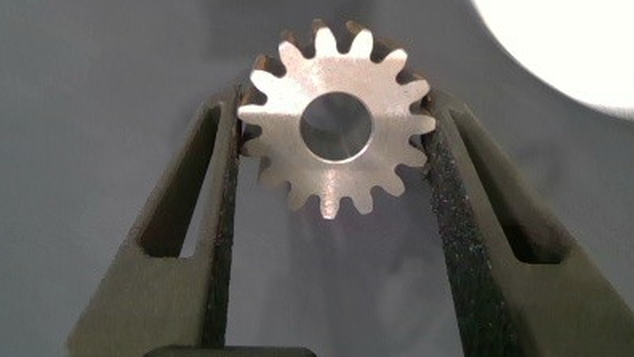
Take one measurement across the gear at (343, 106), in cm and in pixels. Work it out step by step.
Actual span ≈ 4.0 cm
Edge pixels: (288, 204), (380, 42)
Apparent span = sqrt((380 - 288)^2 + (204 - 42)^2) = 186 px
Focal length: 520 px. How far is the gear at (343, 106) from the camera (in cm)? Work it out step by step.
Depth = focal length * actual span / apparent span = 520 * 4.0 / 186 = 11.2 cm
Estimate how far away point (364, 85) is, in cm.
10.7
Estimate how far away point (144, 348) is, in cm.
6.5
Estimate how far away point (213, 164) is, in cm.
9.4
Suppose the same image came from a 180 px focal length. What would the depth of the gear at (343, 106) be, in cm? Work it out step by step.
Depth = focal length * actual span / apparent span = 180 * 4.0 / 186 = 3.9 cm
